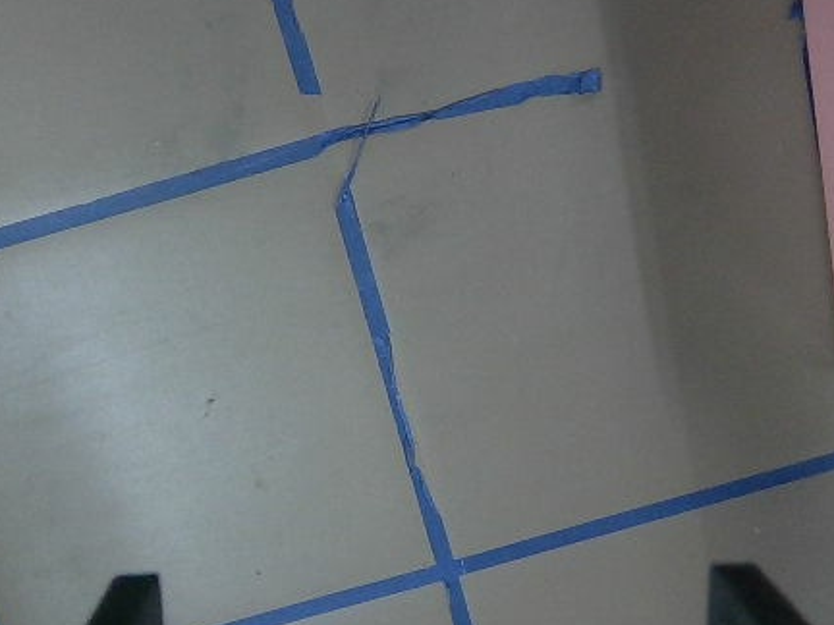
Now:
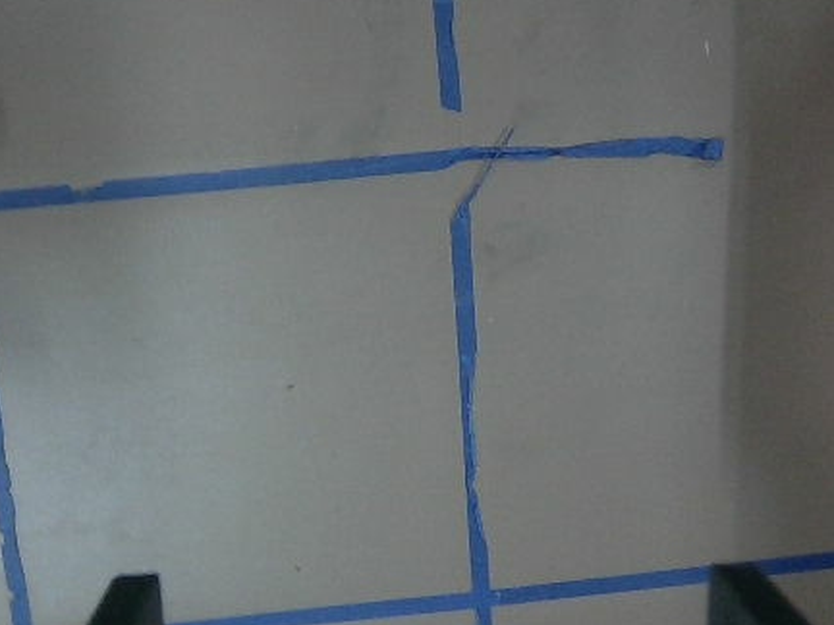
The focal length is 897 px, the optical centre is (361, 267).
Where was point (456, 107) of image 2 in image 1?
[315, 90]
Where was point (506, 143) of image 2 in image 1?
[374, 117]
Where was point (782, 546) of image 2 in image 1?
[743, 467]
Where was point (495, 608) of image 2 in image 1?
[463, 577]
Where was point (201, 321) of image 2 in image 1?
[108, 352]
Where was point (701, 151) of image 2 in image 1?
[578, 85]
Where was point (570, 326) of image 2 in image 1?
[479, 289]
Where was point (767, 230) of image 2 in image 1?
[664, 152]
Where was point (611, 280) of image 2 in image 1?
[511, 234]
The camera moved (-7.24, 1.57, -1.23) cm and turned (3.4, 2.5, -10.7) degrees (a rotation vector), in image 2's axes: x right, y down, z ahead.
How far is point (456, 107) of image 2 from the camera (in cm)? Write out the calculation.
Same point in image 1: (315, 90)
Lens distortion: small
Without the rotation = (315, 90) rotated by (-3.4, -2.5, 10.7) degrees = (305, 135)
Parallax in x = 305 - 456 = -151 px
Pixels from centre = 305 - 361 = -56 px
Depth = (focal length × move right - pixels from centre × move ahead) / parallax = (897 × (-7.24) - (-56) × (-1.23)) / (-151) = (-6494.28 - 68.88) / (-151) = -6563.16 / (-151) = 43.5 cm
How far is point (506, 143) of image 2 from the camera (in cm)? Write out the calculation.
Same point in image 1: (374, 117)
Lens distortion: small
Without the rotation = (374, 117) rotated by (-3.4, -2.5, 10.7) degrees = (358, 172)
Parallax in x = 358 - 506 = -148 px
Pixels from centre = 358 - 361 = -3 px
Depth = (focal length × move right - pixels from centre × move ahead) / parallax = (897 × (-7.24) - (-3) × (-1.23)) / (-148) = (-6494.28 - 3.69) / (-148) = -6497.97 / (-148) = 43.9 cm
